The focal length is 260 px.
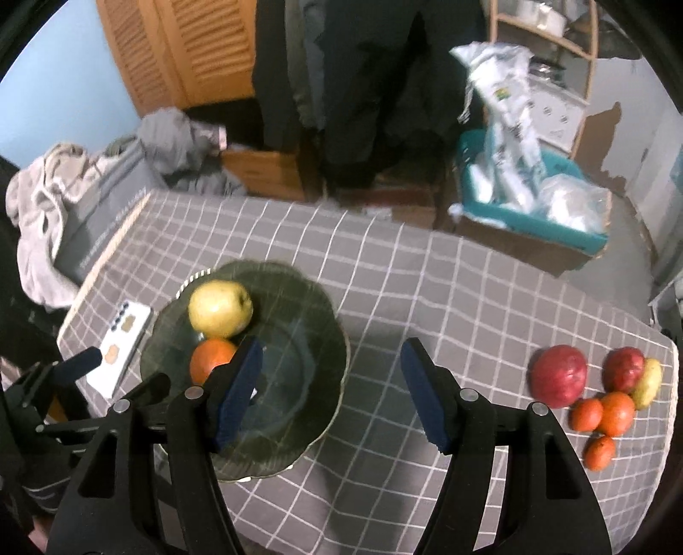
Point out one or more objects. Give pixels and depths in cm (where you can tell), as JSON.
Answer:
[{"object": "yellow-green fruit", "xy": [649, 382]}, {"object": "teal basket", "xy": [533, 213]}, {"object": "yellow apple", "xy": [219, 309], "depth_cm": 25.9}]

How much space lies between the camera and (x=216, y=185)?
2.628 feet

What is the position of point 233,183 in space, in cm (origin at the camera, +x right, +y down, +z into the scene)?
(-34.8, -33.4, 86.2)

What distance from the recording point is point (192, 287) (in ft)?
0.965

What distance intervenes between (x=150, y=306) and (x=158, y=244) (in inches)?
4.84

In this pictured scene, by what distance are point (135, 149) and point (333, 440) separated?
63.0cm

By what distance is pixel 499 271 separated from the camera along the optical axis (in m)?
0.277

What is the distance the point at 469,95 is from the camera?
31.5cm

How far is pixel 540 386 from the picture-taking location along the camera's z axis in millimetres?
191

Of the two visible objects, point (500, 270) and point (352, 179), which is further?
point (352, 179)

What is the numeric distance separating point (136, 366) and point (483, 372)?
0.438 m

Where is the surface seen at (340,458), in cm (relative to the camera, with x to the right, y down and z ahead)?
(0.8, 16.1, 19.3)

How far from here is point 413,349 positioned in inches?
3.76

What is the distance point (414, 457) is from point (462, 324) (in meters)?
0.145

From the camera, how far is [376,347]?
0.252 m

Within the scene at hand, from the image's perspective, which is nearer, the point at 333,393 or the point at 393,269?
the point at 333,393

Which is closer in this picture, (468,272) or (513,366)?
(513,366)

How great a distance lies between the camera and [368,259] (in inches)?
12.47
